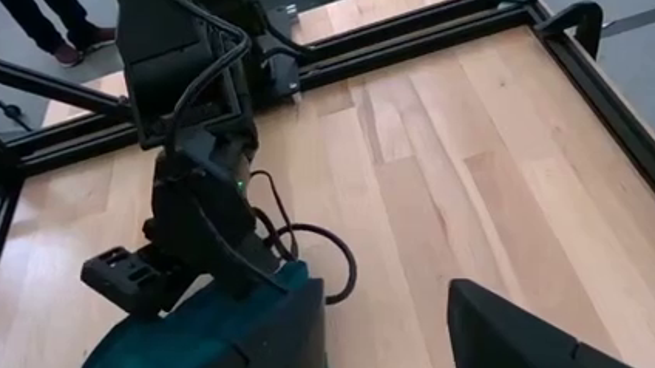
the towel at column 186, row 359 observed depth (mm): 455
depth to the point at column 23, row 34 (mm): 2969
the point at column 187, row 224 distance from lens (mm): 340
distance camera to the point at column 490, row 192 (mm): 492
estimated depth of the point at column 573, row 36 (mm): 593
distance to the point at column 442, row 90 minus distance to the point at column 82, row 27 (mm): -1935
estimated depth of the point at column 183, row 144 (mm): 322
